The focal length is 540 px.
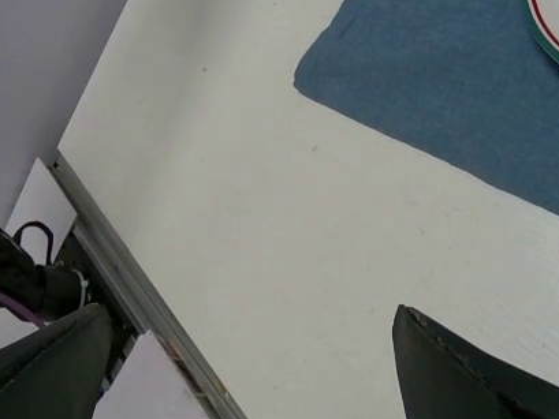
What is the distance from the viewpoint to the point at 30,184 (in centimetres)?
80.7

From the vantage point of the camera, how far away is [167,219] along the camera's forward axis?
0.555 meters

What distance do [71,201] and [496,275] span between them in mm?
576

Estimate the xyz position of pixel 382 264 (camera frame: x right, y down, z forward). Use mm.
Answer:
(70, 38, 368)

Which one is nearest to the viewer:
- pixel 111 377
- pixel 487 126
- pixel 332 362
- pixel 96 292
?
pixel 487 126

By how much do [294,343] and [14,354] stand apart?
0.314 metres

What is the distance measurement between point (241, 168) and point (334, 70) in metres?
0.120

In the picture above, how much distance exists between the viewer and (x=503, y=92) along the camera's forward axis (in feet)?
1.119

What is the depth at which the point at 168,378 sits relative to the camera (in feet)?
1.568

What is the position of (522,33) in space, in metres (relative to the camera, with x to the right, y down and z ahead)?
(0.151, -0.109, 0.343)

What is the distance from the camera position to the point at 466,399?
0.308 feet

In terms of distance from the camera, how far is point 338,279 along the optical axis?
0.389 meters

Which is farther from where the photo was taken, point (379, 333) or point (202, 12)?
point (202, 12)

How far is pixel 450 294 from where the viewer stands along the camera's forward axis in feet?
1.080

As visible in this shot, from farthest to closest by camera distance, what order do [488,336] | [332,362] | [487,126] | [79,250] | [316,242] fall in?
[79,250] > [316,242] > [332,362] > [487,126] > [488,336]

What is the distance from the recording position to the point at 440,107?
368mm

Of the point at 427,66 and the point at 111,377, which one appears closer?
the point at 427,66

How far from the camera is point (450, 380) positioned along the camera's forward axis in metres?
0.102

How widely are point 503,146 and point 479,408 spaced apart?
27.1 cm

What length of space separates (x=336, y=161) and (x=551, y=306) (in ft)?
0.626

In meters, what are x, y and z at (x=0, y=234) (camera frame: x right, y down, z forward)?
(-0.271, 0.024, 0.514)

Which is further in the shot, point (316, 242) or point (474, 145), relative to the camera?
point (316, 242)

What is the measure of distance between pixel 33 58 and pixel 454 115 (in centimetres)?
62.8
